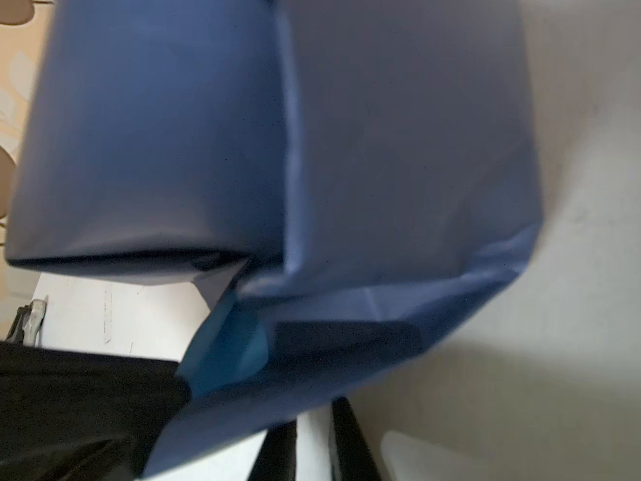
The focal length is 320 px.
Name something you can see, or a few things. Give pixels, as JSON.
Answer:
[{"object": "paper", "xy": [390, 123]}]

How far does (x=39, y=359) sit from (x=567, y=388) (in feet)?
0.355

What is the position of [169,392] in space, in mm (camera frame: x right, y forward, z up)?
(-38, 81, -36)

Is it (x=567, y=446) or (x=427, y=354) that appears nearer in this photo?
(x=567, y=446)

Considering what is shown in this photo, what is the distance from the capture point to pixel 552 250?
0.073 m

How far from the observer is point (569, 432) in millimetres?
67

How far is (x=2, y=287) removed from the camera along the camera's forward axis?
1.623 feet

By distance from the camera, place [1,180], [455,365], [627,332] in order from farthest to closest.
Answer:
[1,180], [455,365], [627,332]

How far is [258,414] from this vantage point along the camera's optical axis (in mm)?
90

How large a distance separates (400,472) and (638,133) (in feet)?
0.292

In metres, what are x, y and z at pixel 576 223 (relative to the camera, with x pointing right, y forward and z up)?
(0.054, 0.071, 0.003)

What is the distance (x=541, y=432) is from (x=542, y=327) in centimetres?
2.0

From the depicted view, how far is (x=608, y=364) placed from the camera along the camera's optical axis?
6.5 centimetres

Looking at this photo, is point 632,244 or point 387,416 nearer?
point 632,244

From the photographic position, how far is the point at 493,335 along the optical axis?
7.9 cm

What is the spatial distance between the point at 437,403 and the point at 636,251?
0.052 m

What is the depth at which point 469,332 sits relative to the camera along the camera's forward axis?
83 millimetres

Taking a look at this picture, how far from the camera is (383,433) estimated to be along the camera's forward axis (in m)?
0.091
